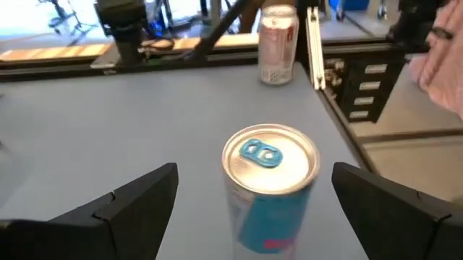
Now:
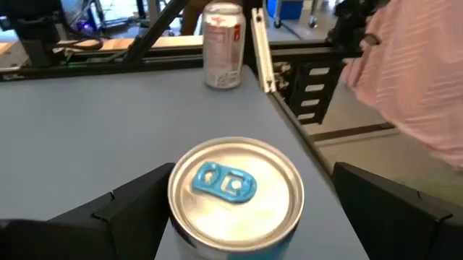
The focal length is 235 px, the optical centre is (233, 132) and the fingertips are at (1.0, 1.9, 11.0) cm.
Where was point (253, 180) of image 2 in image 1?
[281, 154]
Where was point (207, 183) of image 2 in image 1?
[249, 152]
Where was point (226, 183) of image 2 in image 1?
[262, 154]
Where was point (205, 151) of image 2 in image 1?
[252, 132]
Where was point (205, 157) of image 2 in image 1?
[251, 136]
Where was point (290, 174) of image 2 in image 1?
[309, 151]
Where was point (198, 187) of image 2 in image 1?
[243, 154]
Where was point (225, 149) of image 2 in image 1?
[266, 133]
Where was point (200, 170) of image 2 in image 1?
[246, 143]
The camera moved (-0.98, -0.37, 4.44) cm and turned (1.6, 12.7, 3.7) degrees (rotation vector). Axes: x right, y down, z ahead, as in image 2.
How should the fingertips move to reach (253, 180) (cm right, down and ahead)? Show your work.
In image 1: (281, 154)
Lens distortion: small
Corrected for the turn = (281, 154) rotated by (-1.6, -12.7, -3.7) degrees = (230, 159)
Shift in x = 230 - 253 = -23 px
Pixels from centre = 230 - 233 = -3 px
Depth = (focal length × move right - pixels from centre × move ahead) / shift = (235 × (-0.98) - (-3) × 4.44) / (-23) = (-230.3 - (-13.32)) / (-23) = -216.98 / (-23) = 9.4 cm
Right of the camera = (x - centre x) × depth / focal length = (253 - 233) × 9.4 / 235 = 0.8 cm
Down from the camera = (y - centre y) × depth / focal length = (180 - 132) × 9.4 / 235 = 1.9 cm
Offset = (right, down, depth) - fingertips = (0.8, 1.9, 9.4) - (1.0, 1.9, 11.0) = (-0.2, 0.0, -1.6) cm
Would closing now pinch that exact spot? yes
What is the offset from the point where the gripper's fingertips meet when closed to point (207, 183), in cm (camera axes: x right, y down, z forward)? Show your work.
In image 1: (249, 152)
Lens distortion: small
Corrected for the turn = (249, 152) rotated by (-1.6, -12.7, -3.7) degrees = (198, 159)
Shift in y = 159 - 183 = -24 px
Pixels from centre = 159 - 132 = 27 px
Depth = (focal length × move down - pixels from centre × move ahead) / shift = (235 × (-0.37) - 27 × 4.44) / (-24) = (-86.95 - 119.88) / (-24) = -206.83 / (-24) = 8.6 cm
Right of the camera = (x - centre x) × depth / focal length = (207 - 233) × 8.6 / 235 = -1.0 cm
Down from the camera = (y - centre y) × depth / focal length = (183 - 132) × 8.6 / 235 = 1.9 cm
Offset = (right, down, depth) - fingertips = (-1.0, 1.9, 8.6) - (1.0, 1.9, 11.0) = (-2.0, 0.0, -2.4) cm
Would closing now pinch that exact spot? yes
